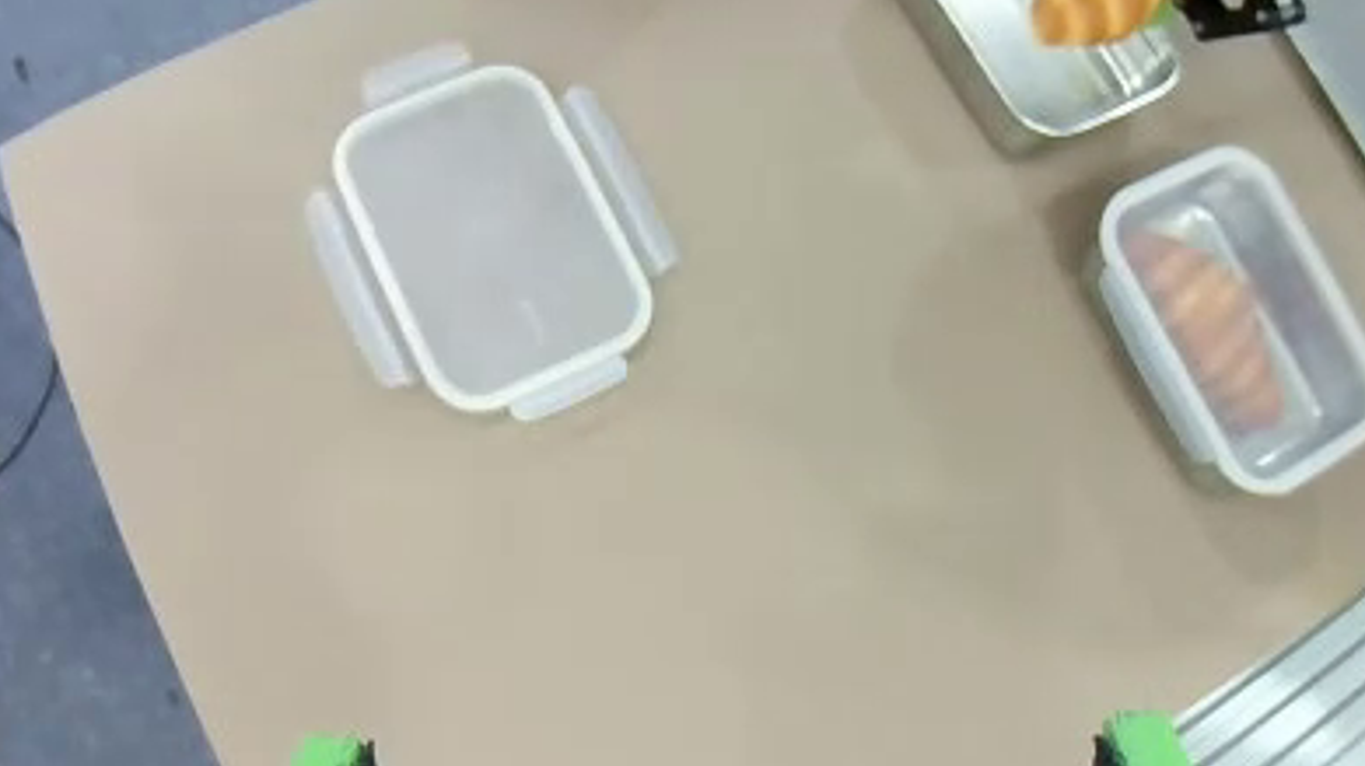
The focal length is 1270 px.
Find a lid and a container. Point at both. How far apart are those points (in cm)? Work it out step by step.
Lid: pixel (509, 274), depth ≈ 67.6 cm
Container: pixel (1216, 197), depth ≈ 73.5 cm
Gap in the image plane ≈ 42.1 cm
Depth gap = 73.5 - 67.6 = 5.9 cm
Distance = sqrt(gap in the image plane^2 + depth gap^2) = sqrt(42.1^2 + 5.9^2) = 42.5 cm
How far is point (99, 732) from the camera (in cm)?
139.2
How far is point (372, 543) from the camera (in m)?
0.63
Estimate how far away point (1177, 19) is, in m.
0.80
